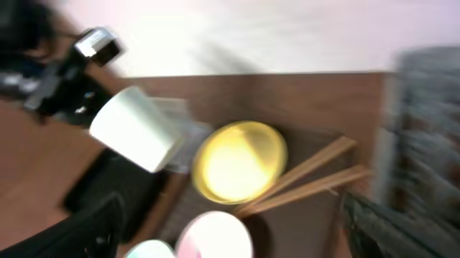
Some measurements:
To be level with the white cup at (131, 126), the gripper must still advance 15 centimetres.
The TCP must translate sideways to align with the white cup at (131, 126), by 10 centimetres left.
The forward distance from the fingertips along the tool axis to the yellow plate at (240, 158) is 34 centimetres.
The sideways correction needed to align the end effector with the yellow plate is 2 centimetres right.
